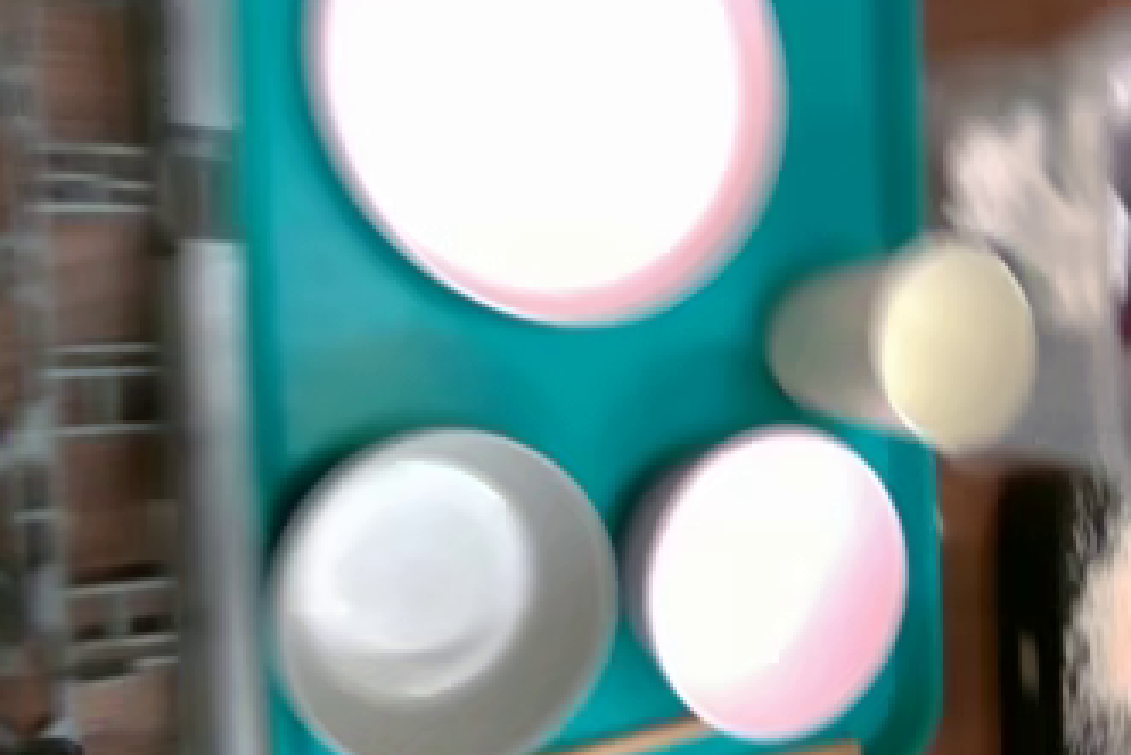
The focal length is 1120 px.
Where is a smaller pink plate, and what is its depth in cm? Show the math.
Pixel: (770, 558)
Edges: (658, 657), (893, 511)
Apparent size = sqrt((893 - 658)^2 + (657 - 511)^2) = 277 px
Actual size ≈ 11.4 cm
Depth = focal length * actual size / apparent size = 1120 * 11.4 / 277 = 46.1 cm
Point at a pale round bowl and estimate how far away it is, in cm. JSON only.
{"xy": [442, 575], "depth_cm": 42.1}
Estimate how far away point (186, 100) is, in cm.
29.0
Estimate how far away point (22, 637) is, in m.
0.35
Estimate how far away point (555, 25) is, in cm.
42.8
